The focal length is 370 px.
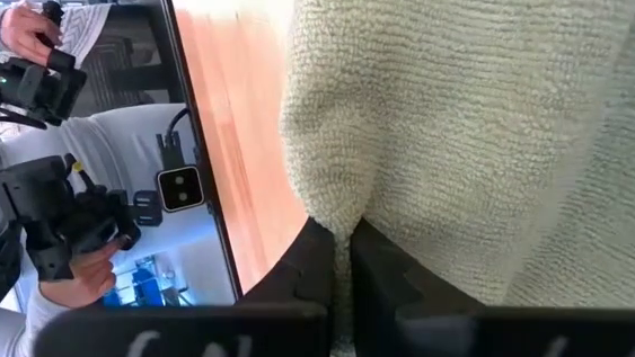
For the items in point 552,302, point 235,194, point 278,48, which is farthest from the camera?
point 235,194

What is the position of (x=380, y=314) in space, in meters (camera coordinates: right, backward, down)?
(0.012, -0.070, 0.026)

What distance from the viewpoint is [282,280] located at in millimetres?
67

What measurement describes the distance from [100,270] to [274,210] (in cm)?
22.7

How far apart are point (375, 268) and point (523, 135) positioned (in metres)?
0.055

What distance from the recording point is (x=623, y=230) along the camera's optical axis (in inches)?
3.96

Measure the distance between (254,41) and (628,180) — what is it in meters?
0.216

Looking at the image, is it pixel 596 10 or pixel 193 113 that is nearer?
pixel 596 10

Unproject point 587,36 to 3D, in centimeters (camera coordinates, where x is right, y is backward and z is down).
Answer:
(6.3, -8.7, -3.3)

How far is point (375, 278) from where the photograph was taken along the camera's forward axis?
72 millimetres

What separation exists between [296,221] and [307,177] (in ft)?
0.559

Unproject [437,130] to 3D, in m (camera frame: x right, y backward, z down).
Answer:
(0.033, -0.101, -0.013)

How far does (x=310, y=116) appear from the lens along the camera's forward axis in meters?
0.095

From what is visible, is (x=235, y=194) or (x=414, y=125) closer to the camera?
(x=414, y=125)

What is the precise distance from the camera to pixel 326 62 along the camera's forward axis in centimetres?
9.1

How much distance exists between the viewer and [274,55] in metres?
0.230

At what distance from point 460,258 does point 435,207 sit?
0.059 feet

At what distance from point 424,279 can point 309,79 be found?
0.054 meters

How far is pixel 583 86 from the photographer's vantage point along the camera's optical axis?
0.090 meters

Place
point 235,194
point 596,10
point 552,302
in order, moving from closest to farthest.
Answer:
point 596,10
point 552,302
point 235,194

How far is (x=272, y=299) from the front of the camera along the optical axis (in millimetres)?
60

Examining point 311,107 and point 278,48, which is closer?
point 311,107

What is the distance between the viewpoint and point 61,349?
35 millimetres
